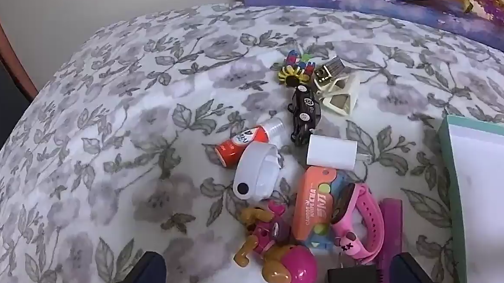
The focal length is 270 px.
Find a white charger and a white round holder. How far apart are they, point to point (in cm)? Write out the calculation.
White charger: at (332, 152), depth ≈ 21.9 cm
White round holder: at (258, 172), depth ≈ 20.8 cm
Difference in the image plane ≈ 6.4 cm
Depth difference = 21.9 - 20.8 = 1.1 cm
Total distance = sqrt(difference in the image plane^2 + depth difference^2) = sqrt(6.4^2 + 1.1^2) = 6.5 cm
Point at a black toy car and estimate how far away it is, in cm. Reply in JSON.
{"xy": [306, 113], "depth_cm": 25.3}
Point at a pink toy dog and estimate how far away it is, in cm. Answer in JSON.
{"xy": [281, 253], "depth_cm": 18.4}
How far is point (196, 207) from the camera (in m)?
0.24
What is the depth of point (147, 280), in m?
0.09
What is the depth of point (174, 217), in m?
0.24
